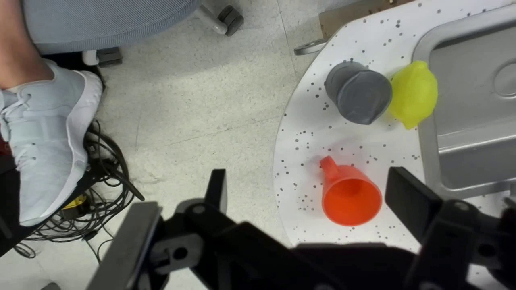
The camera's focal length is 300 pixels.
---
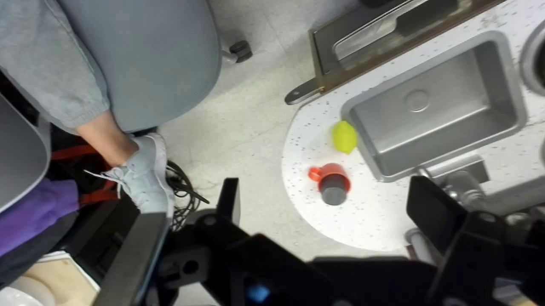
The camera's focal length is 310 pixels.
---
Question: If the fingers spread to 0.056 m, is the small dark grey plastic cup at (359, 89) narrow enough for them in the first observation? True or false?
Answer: True

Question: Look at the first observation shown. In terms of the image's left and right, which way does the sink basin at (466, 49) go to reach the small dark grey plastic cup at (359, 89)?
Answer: Left

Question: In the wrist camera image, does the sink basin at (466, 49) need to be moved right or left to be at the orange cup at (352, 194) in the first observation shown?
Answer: Left

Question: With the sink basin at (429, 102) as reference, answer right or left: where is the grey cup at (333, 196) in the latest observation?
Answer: Left

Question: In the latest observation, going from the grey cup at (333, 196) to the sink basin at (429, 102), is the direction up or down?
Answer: Up

